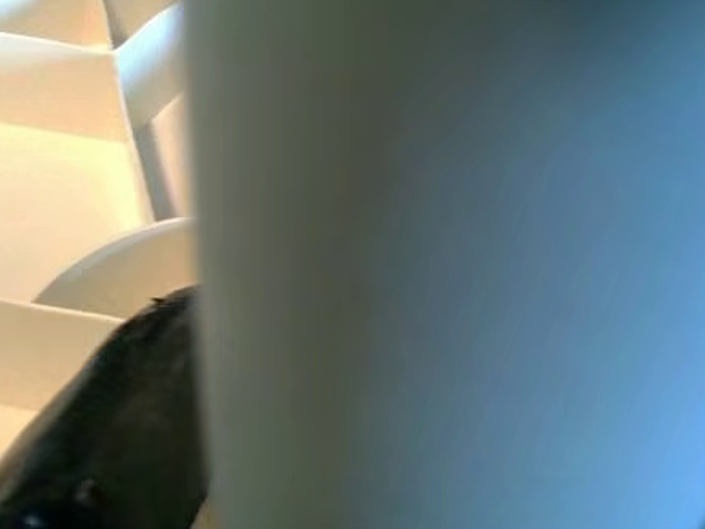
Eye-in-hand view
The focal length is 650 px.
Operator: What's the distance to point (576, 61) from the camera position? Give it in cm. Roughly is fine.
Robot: about 7 cm
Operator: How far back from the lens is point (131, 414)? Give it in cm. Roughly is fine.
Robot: about 7 cm
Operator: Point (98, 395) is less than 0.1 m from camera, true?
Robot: yes
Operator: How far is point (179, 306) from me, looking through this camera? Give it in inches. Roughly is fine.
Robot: about 3 in
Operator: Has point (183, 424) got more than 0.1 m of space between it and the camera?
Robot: no
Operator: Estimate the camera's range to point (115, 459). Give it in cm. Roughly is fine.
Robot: about 7 cm
